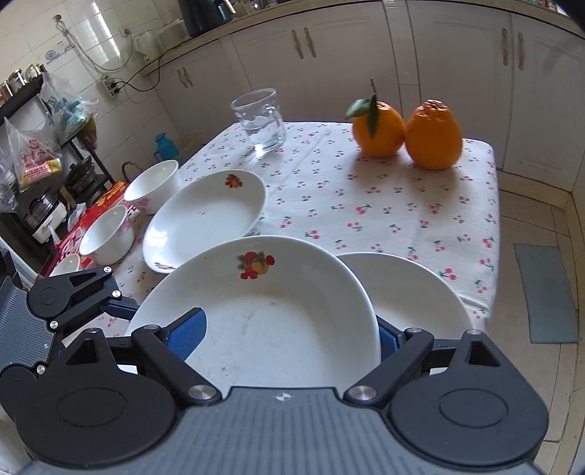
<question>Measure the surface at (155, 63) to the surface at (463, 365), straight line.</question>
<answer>191.1 cm</answer>
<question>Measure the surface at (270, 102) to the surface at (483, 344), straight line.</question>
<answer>42.7 cm</answer>
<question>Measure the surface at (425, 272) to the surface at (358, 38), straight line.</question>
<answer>100.5 cm</answer>
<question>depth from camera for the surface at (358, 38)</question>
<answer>76.3 cm</answer>
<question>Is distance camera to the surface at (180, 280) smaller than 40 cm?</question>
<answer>Yep</answer>
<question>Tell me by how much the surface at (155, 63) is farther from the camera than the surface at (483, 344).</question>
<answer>119.7 cm</answer>
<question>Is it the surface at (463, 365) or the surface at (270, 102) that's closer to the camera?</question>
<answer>The surface at (463, 365)</answer>
